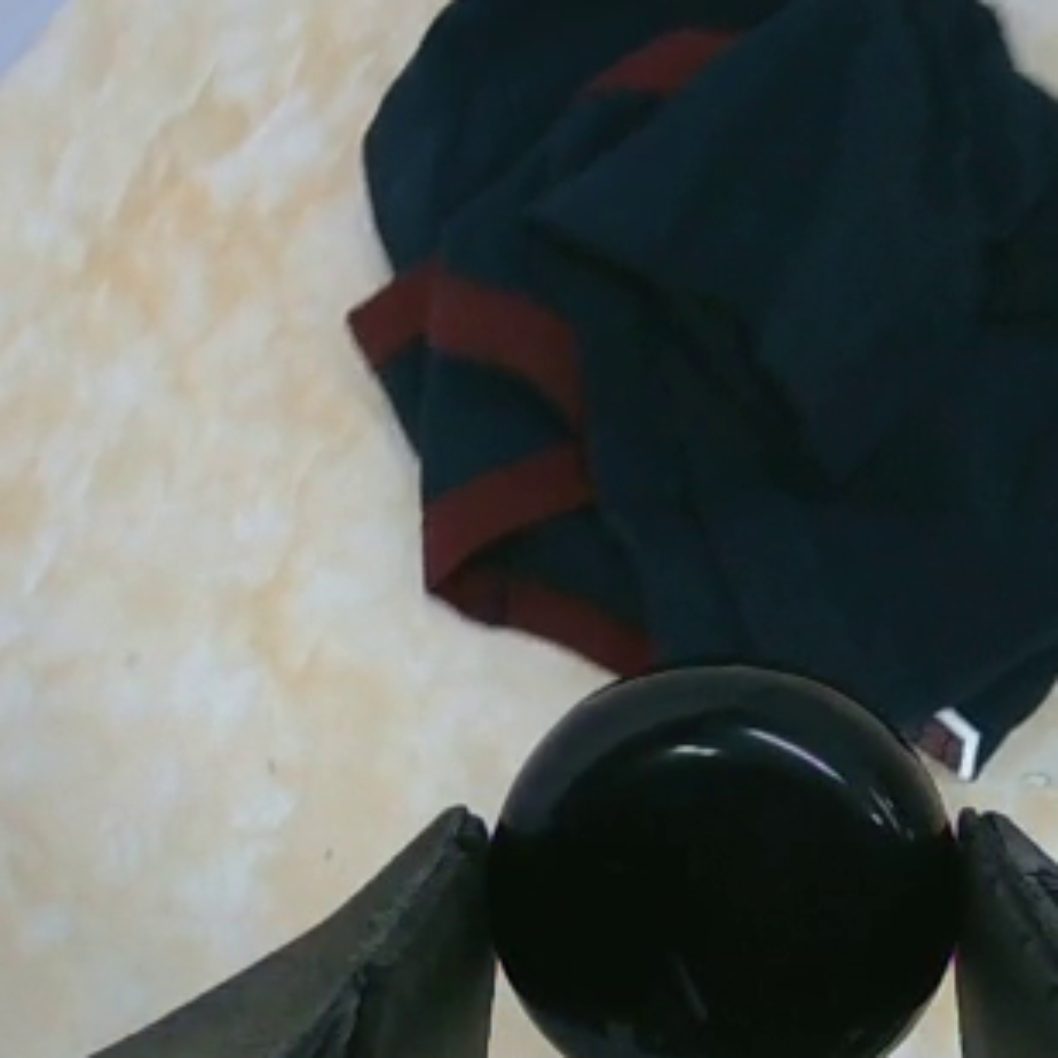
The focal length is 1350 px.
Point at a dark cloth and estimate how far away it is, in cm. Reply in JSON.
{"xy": [771, 341], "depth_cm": 28.3}
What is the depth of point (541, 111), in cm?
33.2
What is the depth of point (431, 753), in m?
0.378
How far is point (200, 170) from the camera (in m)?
0.425
